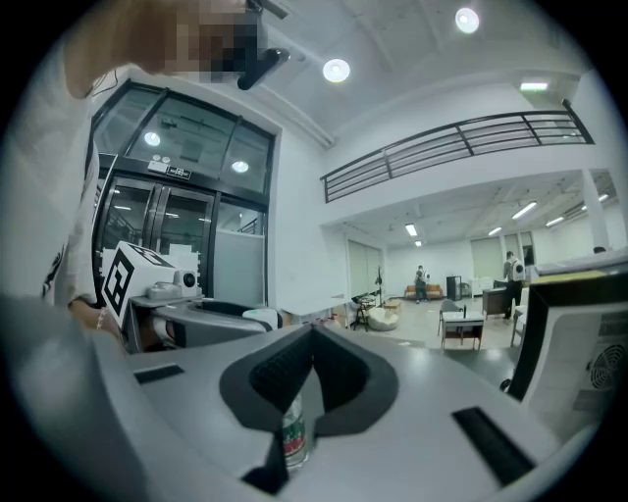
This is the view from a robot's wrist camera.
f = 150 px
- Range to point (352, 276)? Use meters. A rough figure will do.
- 4.52 meters
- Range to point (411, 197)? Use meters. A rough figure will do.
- 2.06 meters
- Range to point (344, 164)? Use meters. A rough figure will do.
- 3.24 meters
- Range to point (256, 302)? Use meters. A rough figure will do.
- 2.41 meters
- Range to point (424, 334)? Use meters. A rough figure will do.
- 2.61 meters
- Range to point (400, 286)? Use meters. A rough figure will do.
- 6.18 meters
